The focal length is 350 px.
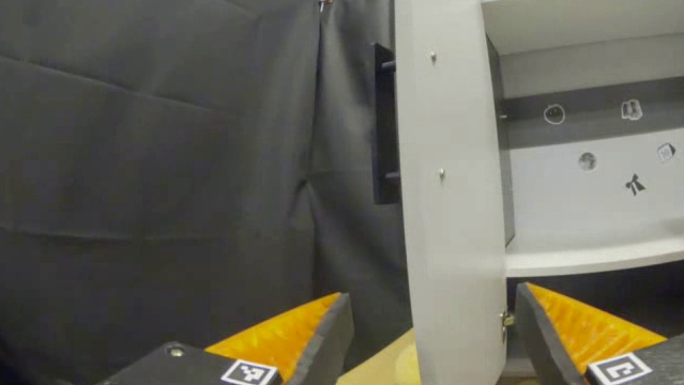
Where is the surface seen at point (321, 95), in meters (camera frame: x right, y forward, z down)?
(-0.067, 0.968, -0.315)

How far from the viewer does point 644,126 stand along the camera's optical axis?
17.70 inches

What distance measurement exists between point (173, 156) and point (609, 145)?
1022mm

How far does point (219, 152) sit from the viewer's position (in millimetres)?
960

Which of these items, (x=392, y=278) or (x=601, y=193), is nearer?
(x=601, y=193)

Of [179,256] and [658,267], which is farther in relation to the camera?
[179,256]

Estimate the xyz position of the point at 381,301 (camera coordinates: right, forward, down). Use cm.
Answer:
(8.5, 84.7, 32.1)

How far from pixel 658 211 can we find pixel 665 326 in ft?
0.891

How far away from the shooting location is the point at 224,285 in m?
0.931

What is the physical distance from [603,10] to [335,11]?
2.719 ft

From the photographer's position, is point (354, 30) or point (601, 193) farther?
point (354, 30)

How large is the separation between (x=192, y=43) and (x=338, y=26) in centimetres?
46.9

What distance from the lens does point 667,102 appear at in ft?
1.349

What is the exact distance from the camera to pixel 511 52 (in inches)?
22.87

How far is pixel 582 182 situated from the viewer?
0.537 m

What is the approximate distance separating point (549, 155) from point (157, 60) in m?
1.005

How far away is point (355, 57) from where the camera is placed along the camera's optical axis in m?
0.915

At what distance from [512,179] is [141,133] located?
2.905ft

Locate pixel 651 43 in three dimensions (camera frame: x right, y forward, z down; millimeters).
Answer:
(604, 406, -310)

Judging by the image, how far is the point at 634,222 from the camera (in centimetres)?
48.6

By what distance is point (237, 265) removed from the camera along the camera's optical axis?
0.975 m
